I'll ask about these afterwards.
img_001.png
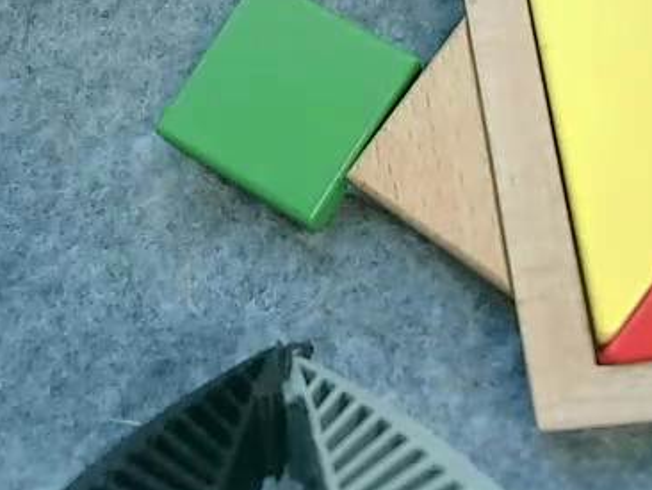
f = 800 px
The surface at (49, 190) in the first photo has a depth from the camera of 0.162 m.
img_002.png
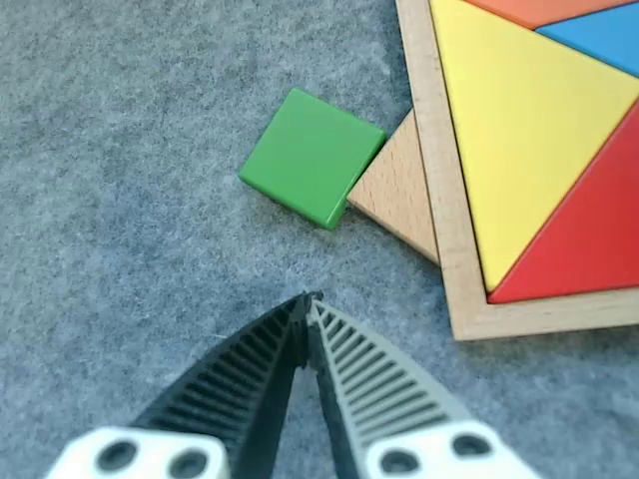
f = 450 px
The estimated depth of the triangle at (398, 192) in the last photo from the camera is 0.137 m.
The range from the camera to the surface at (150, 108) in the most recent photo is 0.179 m.
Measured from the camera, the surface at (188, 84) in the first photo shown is 0.145 m away.
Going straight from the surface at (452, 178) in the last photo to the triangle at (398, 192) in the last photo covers 0.016 m.
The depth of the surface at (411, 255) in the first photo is 0.141 m.
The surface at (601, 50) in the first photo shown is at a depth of 0.129 m.
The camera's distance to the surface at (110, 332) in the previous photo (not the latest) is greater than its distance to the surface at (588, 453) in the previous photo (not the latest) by 0.024 m.
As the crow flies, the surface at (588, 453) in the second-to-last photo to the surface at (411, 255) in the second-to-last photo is 0.043 m.
